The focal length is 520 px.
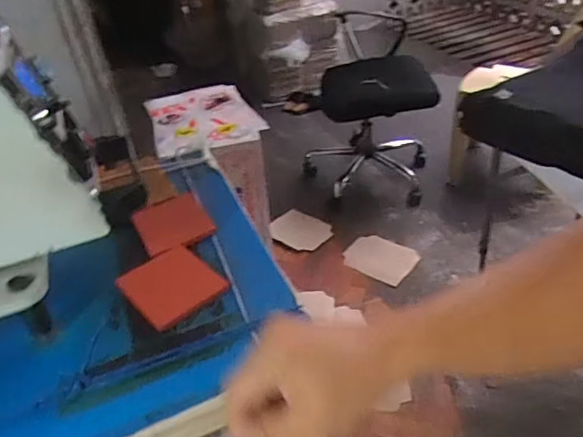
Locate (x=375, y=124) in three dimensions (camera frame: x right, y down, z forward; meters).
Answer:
(0.417, -0.465, 2.552)

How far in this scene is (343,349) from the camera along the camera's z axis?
35.7 centimetres

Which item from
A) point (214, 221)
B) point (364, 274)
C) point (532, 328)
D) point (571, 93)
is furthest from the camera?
point (364, 274)

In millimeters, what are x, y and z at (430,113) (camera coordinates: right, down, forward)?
(762, -578, 2821)

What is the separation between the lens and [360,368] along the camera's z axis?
35.1 centimetres

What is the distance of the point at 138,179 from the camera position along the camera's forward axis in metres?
0.469

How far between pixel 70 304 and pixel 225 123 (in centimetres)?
131.4

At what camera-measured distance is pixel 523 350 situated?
0.365 m

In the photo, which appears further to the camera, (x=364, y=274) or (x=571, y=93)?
(x=364, y=274)

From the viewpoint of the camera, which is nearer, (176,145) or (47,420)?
(47,420)

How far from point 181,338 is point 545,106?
45.00 inches

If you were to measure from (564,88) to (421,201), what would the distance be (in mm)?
1144

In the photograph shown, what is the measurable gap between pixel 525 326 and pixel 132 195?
13.18 inches

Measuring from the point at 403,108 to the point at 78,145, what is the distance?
77.01 inches

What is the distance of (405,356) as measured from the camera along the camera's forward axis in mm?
358

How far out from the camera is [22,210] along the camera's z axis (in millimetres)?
414

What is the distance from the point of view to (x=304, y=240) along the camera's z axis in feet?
7.487

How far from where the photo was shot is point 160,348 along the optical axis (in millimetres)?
465

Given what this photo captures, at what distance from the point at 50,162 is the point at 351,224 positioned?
1998mm

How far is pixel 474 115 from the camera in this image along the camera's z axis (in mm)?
1301

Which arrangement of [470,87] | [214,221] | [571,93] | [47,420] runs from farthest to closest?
[470,87]
[571,93]
[214,221]
[47,420]

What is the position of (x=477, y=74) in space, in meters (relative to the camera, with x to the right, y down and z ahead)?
(0.926, -0.719, 2.553)

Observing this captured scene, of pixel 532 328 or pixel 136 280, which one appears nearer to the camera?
pixel 532 328
